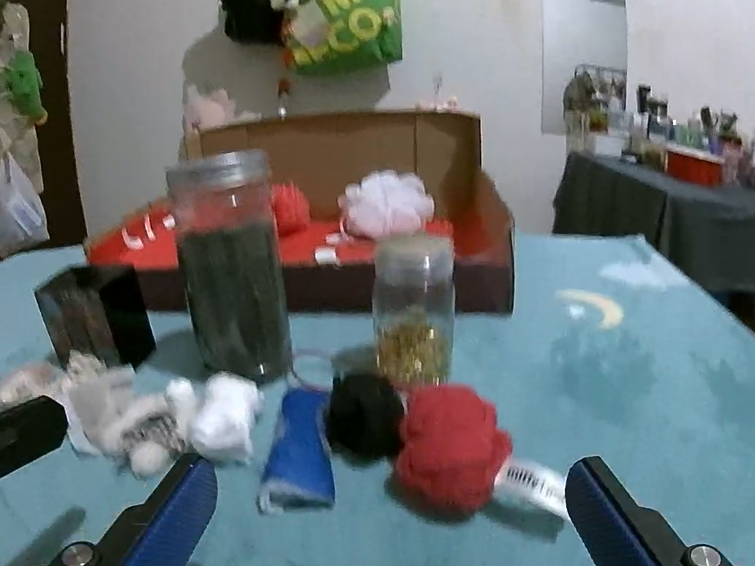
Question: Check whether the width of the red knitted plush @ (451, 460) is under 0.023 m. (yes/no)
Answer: no

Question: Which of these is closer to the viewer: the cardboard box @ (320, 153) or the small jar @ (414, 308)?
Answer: The small jar is in front.

